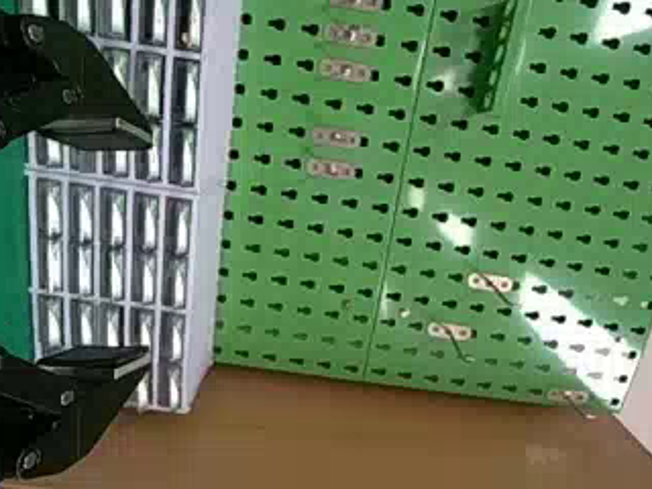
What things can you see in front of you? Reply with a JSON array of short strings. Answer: ["green pegboard", "white unit with clear compartments", "metal plates with holes", "hooks", "green slotted bracket", "brown surface", "black gripper fingers"]
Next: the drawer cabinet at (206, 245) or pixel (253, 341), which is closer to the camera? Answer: drawer cabinet at (206, 245)
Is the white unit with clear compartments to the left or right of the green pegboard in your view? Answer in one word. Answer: Left
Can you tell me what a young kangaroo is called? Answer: A joey
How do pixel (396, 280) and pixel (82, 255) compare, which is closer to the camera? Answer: pixel (82, 255)
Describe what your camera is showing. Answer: Two black gripper fingers are in front of a white unit of small clear compartments, next to a green pegboard with small metal plates and hooks on it, above a brown surface.
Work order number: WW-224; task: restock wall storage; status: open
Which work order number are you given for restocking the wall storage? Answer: The work order number is WW-224.
